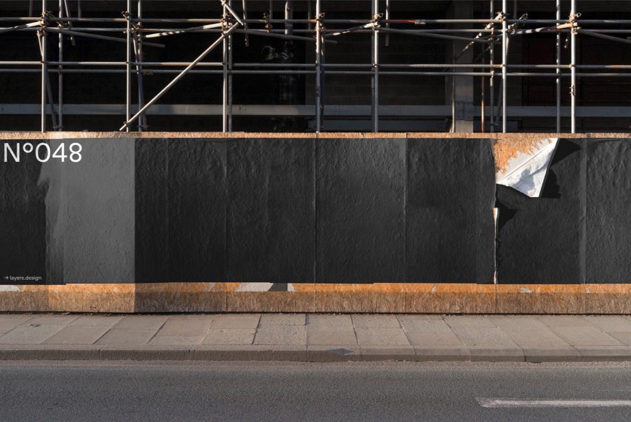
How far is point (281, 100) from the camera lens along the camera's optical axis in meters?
14.3

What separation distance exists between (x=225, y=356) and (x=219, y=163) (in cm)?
325

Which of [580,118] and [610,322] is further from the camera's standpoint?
[580,118]

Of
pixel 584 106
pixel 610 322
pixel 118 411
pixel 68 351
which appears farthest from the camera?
pixel 584 106

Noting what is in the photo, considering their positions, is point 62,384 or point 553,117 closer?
point 62,384

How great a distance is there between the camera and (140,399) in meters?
6.43

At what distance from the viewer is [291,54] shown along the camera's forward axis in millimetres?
14227

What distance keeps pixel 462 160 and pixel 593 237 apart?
2238 millimetres

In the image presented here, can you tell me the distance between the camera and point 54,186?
1018 cm

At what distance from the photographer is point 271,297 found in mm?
10086

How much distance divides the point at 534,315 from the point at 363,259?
2.63 m

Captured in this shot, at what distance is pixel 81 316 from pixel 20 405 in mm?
3706

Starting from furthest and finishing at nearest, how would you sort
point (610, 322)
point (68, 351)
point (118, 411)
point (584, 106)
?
point (584, 106), point (610, 322), point (68, 351), point (118, 411)

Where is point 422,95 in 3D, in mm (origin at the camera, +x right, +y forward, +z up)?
(2251, 14227, 2418)

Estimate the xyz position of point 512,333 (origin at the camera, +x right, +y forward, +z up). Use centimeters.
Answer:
(258, 888, -160)

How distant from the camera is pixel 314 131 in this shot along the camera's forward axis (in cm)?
1398

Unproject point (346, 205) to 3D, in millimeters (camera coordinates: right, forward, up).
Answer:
(460, 10102, 84)

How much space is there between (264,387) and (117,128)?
8.82 meters

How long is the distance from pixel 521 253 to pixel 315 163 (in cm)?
333

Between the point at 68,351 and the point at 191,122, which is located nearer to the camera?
the point at 68,351

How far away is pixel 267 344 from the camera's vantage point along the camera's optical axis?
8.23m

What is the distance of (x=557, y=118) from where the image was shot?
10.7 metres

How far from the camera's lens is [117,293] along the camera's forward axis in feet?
32.9
